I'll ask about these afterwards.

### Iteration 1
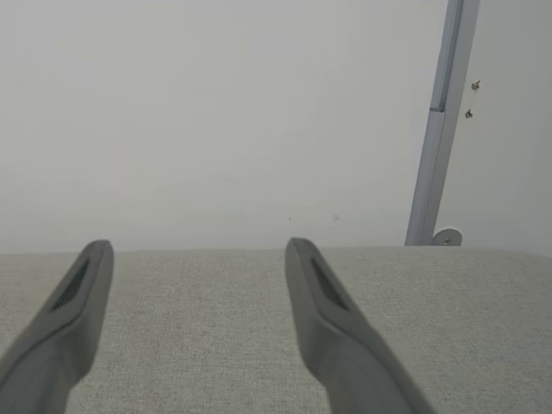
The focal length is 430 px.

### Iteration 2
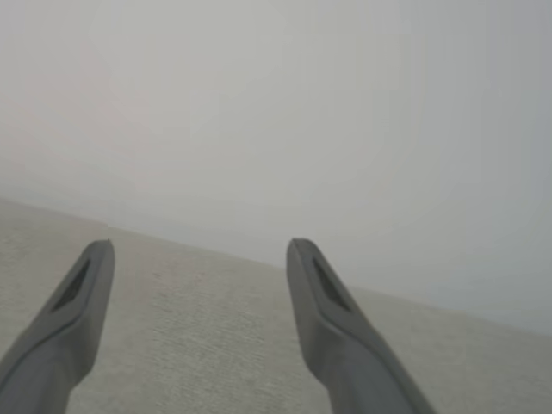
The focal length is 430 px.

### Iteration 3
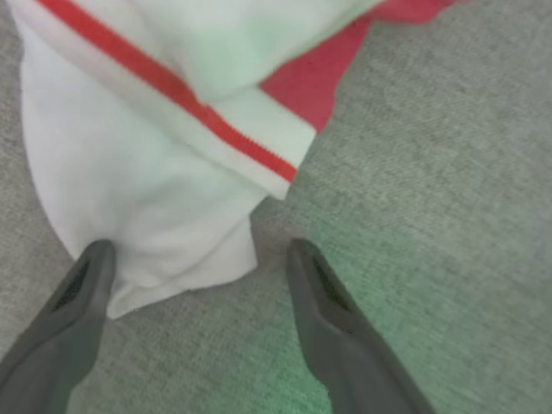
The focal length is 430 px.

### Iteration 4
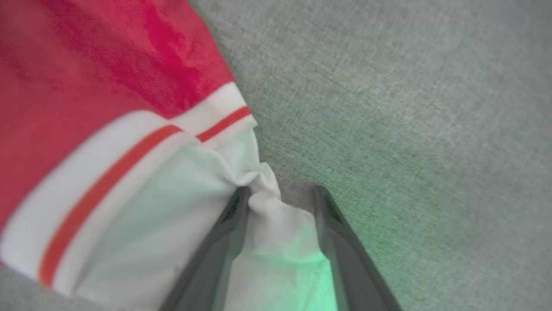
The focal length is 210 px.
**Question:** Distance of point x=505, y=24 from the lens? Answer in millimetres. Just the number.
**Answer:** 90

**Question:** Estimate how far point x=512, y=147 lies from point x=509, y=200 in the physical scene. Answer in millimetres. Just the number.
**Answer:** 25

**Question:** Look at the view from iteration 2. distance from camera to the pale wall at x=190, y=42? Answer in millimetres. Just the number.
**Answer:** 460

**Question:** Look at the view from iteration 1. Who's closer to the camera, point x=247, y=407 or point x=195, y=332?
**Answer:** point x=247, y=407

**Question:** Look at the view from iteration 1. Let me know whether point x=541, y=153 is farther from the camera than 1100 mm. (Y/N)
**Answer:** N.

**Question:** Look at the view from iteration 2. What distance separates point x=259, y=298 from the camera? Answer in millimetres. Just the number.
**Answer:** 363

